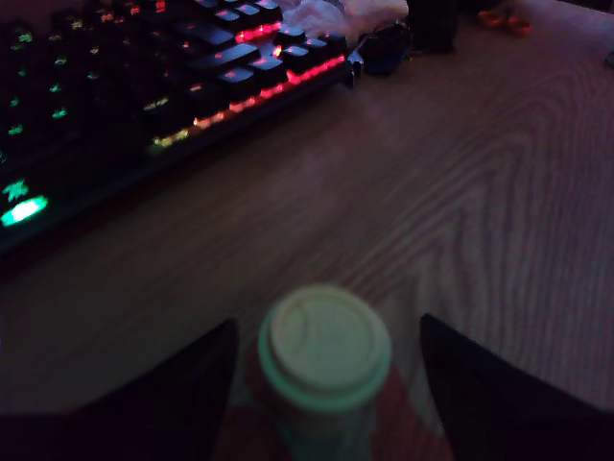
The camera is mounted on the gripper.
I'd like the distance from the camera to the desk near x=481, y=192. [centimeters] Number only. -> 23
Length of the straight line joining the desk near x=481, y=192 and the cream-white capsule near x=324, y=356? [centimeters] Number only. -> 16
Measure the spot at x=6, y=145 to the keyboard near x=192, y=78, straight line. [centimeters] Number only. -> 9
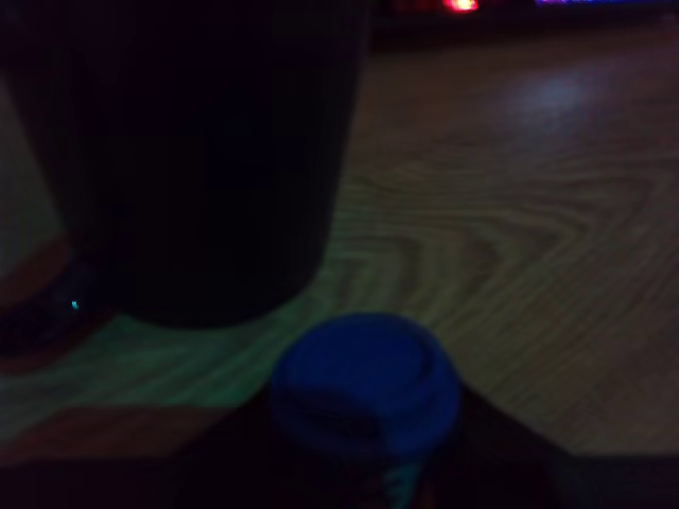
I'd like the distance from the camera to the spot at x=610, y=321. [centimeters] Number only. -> 16
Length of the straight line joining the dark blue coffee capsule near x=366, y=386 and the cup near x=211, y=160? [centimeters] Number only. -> 5
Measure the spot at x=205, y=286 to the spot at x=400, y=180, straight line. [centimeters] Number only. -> 9
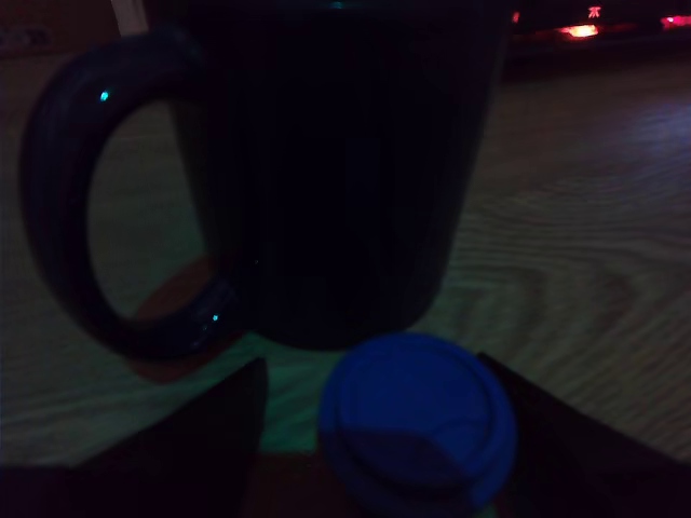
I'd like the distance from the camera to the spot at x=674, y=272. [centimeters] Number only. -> 17
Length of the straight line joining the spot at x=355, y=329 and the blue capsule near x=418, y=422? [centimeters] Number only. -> 5
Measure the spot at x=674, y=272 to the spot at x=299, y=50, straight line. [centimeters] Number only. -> 16
